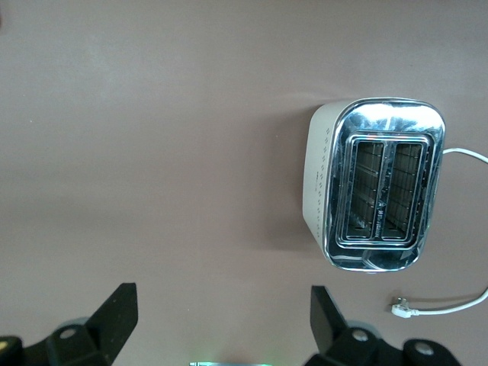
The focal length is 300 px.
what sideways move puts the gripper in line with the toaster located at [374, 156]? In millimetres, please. 190 mm to the right to line up with the toaster located at [374, 156].
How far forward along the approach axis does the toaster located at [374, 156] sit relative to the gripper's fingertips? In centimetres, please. The toaster located at [374, 156] is 25.1 cm ahead.
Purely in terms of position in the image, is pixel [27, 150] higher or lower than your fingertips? In the image, pixel [27, 150] appears higher than the fingertips.
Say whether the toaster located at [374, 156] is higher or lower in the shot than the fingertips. In the shot, the toaster located at [374, 156] appears higher than the fingertips.
